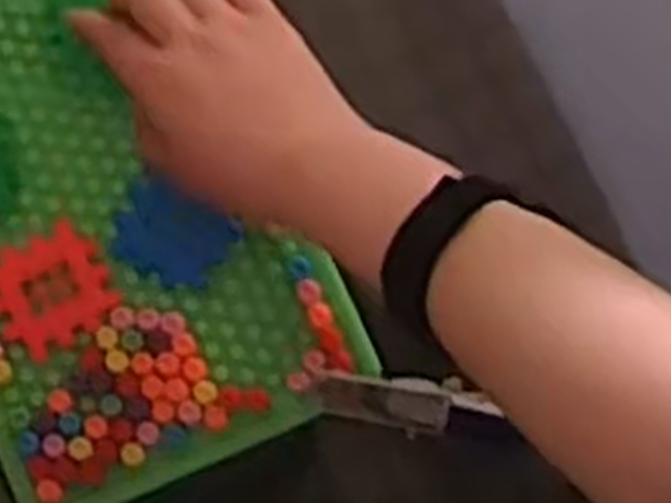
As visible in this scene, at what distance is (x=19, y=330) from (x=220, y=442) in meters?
0.104

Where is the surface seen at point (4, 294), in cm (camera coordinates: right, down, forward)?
(-14.9, 1.9, 63.9)

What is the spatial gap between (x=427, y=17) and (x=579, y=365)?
27.8cm

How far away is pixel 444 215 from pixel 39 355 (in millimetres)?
217

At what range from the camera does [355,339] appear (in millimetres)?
634

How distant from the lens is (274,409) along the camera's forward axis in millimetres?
633

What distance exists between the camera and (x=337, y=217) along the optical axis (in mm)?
546

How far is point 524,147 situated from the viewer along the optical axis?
67.7 centimetres

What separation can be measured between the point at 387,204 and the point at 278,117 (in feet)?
0.219

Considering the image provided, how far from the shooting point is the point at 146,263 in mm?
643

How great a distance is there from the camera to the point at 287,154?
0.565m

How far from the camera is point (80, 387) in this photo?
2.069ft

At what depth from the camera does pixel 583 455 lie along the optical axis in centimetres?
45.3

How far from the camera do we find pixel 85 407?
0.628 meters

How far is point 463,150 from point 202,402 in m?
0.168

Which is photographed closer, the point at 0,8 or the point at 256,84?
the point at 256,84

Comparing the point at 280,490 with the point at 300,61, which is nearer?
the point at 300,61

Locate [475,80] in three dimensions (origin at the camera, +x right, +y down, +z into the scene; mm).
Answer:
(66, -80, 682)

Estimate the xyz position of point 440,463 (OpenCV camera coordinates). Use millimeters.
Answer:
(48, 96, 648)

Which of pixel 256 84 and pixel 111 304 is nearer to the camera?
pixel 256 84

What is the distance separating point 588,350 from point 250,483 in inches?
9.60
